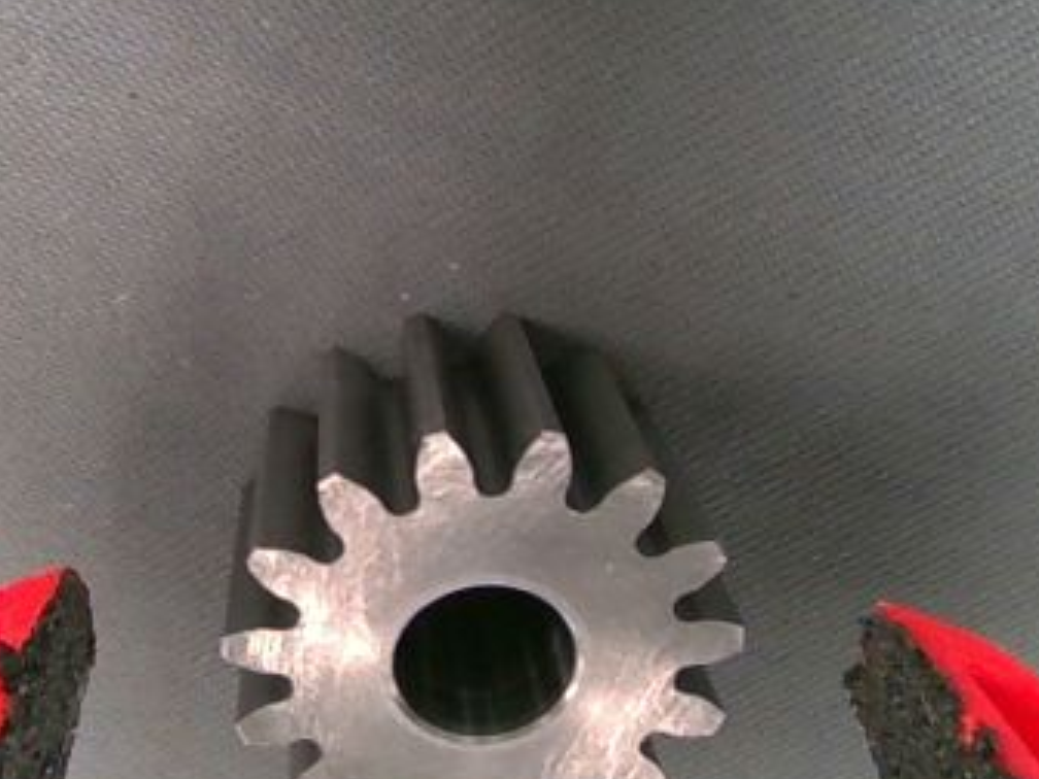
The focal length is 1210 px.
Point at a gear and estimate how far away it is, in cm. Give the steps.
Pixel: (524, 554)
Edge pixels: (238, 733), (659, 473)
Apparent size = √((659 - 238)² + (733 - 473)²) = 495 px
Physical size ≈ 3.9 cm
Distance from the camera = focal length · physical size / apparent size = 1210 · 3.9 / 495 = 9.5 cm
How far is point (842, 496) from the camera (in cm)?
11.9
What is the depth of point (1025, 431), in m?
0.117
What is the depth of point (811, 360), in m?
0.113
